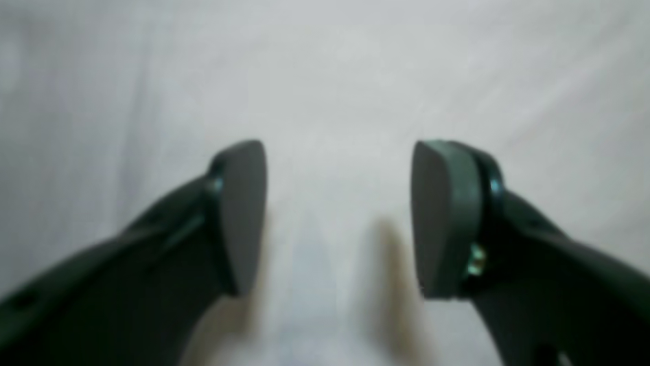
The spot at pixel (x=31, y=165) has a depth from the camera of 142 millimetres.
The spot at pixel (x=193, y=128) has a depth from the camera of 153 millimetres.
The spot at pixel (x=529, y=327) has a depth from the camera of 74 millimetres.
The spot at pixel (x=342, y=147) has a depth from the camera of 162 millimetres.
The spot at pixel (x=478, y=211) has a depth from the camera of 82 millimetres.
